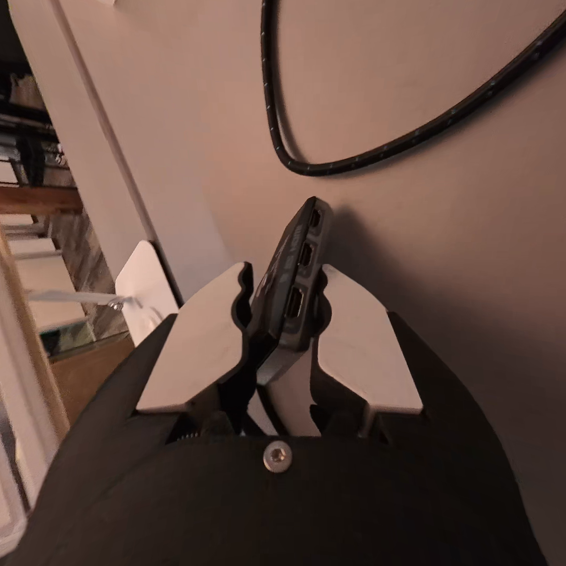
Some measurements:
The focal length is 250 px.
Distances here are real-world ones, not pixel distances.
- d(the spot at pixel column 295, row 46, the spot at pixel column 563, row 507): 27.3 cm
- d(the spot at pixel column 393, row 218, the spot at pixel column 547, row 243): 6.1 cm
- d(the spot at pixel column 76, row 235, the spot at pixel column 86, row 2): 327.3 cm
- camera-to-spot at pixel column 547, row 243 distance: 9.9 cm
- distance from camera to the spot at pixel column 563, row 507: 11.1 cm
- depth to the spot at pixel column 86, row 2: 28.6 cm
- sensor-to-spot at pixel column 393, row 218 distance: 13.2 cm
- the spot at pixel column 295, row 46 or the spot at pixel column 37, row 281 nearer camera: the spot at pixel column 295, row 46
